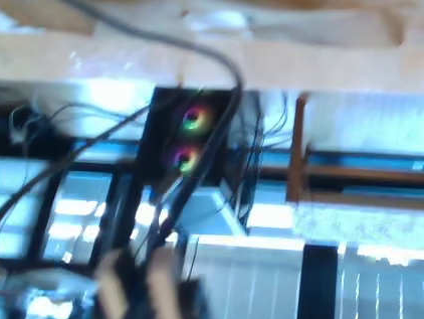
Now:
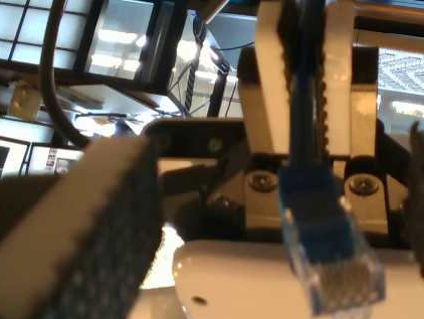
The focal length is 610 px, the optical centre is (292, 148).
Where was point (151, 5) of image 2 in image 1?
[109, 178]
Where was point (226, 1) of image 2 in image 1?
[180, 177]
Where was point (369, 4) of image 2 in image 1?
[318, 167]
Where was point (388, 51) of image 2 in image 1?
[343, 210]
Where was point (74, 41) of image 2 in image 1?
[30, 222]
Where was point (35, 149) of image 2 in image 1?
out of view
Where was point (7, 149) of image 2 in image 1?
out of view
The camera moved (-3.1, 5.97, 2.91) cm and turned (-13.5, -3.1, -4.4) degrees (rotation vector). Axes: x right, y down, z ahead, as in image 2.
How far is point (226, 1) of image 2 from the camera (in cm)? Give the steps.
Match in image 1: (180, 177)
Lens distortion: small
Without the rotation = (180, 177) rotated by (13.5, 3.1, 4.4) degrees = (216, 25)
Disparity in y = 25 - 1 = 24 px
Pixels from centre = 25 - 148 = -123 px
Depth = (focal length · move down - pixels from centre · move ahead) / disparity = (610 · 5.97 - (-123) · 2.91) / 24 = (3641.7 - (-357.93)) / 24 = 3999.63 / 24 = 166.7 cm
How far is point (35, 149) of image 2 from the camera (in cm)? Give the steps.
Match in image 1: out of view, so can't triangulate
Estimated depth ≈ 232.1 cm
